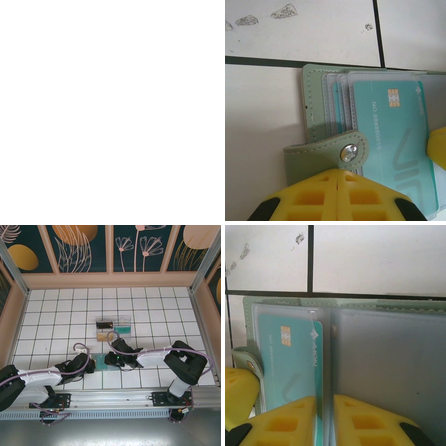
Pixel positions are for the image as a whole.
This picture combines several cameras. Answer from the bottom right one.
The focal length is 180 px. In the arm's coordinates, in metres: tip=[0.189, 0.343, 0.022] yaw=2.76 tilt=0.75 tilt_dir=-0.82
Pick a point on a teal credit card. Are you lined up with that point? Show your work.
Teal credit card: at (291, 363)
Spot straight below the gripper: (325, 404)
Gap right in the picture ≈ -0.022 m
Gap up in the picture ≈ 0.018 m
Picture right, in the arm's axes = (cos(yaw), sin(yaw)) = (cos(2.76), sin(2.76)) = (-0.928, 0.372)
Picture up, in the arm's axes = (-sin(yaw), cos(yaw)) = (-0.372, -0.928)
Move = gap right × picture right + gap up × picture up = -0.022 × (-0.928, 0.372) + 0.018 × (-0.372, -0.928) = (0.014, -0.025) m
Goal = tip + move = (0.189, 0.343) + (0.014, -0.025) = (0.203, 0.318) m
Length of the move = √(0.014² + (-0.025)²) = 0.029 m
Lined up (within 0.02 m)? 0.029 ≥ 0.02, so no
